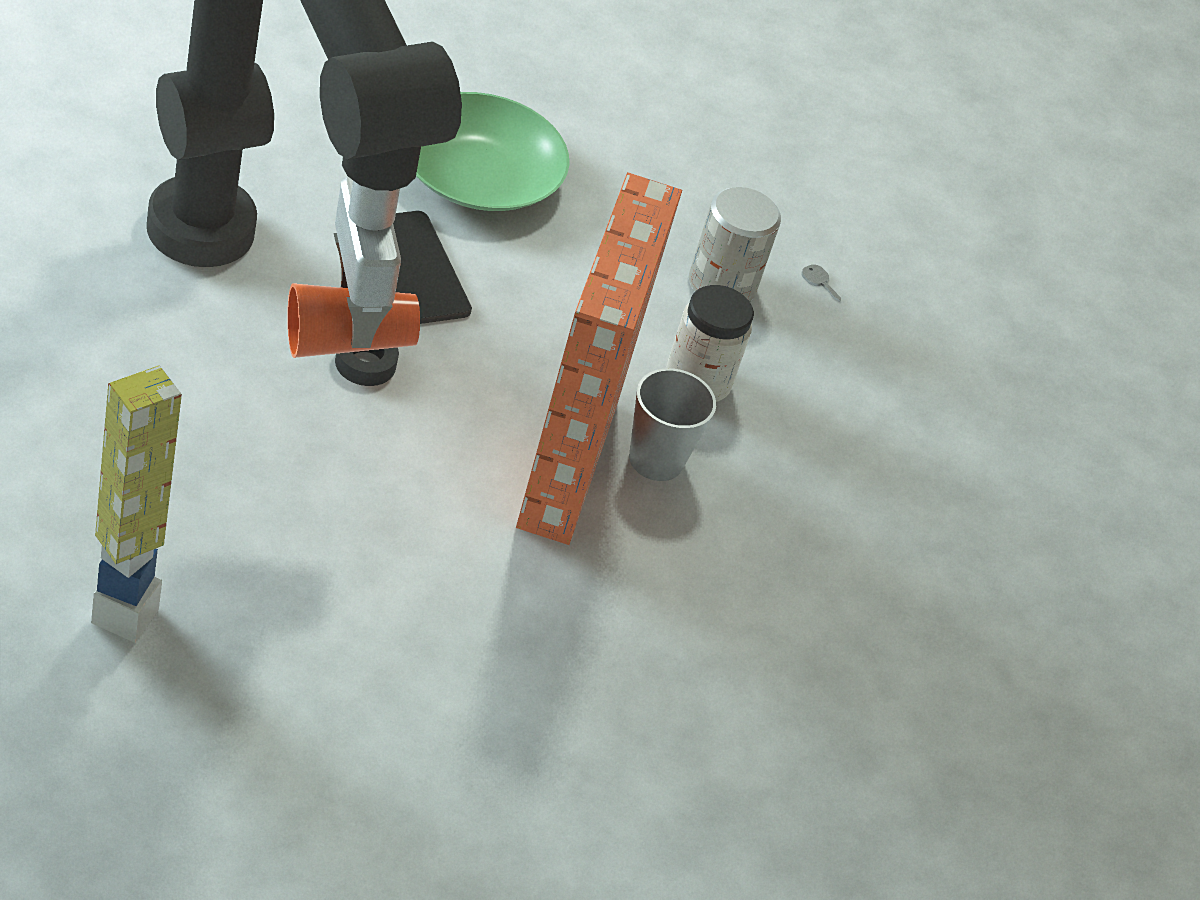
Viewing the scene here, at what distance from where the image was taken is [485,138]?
8.921 feet

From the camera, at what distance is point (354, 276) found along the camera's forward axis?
2.112m

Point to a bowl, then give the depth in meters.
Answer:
(496, 156), 2.705 meters

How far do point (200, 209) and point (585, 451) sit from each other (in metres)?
0.496

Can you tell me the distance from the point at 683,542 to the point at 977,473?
34.0 centimetres

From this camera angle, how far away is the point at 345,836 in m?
2.094

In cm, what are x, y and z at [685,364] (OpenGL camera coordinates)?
(8.5, 8.5, -248.7)

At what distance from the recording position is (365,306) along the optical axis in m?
2.128

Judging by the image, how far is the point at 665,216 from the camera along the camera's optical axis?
2257mm

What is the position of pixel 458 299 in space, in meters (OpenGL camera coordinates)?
(-0.143, 0.152, -2.539)

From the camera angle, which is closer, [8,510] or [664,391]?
[8,510]

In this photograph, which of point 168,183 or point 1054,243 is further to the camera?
point 1054,243

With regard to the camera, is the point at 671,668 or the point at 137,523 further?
the point at 671,668

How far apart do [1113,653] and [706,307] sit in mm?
516

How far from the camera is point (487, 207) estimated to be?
102.38 inches

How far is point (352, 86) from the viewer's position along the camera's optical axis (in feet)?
6.537

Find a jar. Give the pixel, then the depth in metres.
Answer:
[713, 337], 2.454 metres

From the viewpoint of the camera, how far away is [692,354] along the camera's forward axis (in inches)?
97.36

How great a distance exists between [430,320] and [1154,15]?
1.148 meters
